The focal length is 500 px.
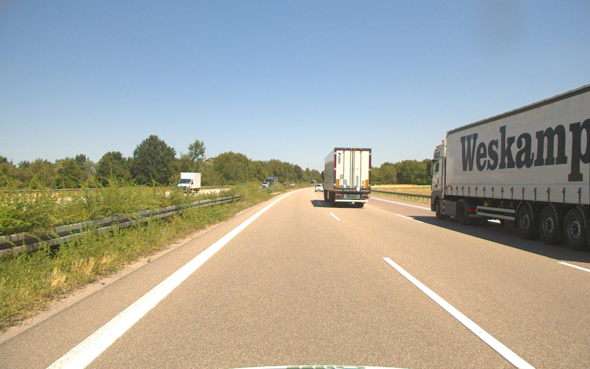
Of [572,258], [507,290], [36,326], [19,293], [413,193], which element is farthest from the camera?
[413,193]

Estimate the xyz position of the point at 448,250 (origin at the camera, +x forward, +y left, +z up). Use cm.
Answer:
(1201, -359, -159)

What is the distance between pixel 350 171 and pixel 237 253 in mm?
23440

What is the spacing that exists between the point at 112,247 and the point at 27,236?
76.2 inches

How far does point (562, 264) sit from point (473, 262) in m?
1.81

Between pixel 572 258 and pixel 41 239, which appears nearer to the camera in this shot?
pixel 41 239

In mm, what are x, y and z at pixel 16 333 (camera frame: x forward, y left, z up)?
(5057, 2888, -1477)

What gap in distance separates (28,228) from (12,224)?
52 centimetres

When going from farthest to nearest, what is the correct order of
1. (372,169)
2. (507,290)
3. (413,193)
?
(413,193), (372,169), (507,290)

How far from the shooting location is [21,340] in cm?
476

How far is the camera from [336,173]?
3337cm

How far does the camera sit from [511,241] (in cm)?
1429

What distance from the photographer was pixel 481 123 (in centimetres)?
1918

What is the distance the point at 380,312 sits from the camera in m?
6.01

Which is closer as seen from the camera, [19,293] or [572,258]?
[19,293]

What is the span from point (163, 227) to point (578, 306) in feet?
31.3

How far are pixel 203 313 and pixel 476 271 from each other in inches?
214

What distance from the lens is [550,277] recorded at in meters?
8.58

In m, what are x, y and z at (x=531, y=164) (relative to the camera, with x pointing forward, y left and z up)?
(15.27, -7.13, 0.49)

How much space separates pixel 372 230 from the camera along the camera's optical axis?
16.9 m

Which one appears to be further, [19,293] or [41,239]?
[41,239]

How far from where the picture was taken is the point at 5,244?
7179 mm

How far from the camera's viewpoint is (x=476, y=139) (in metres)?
19.8
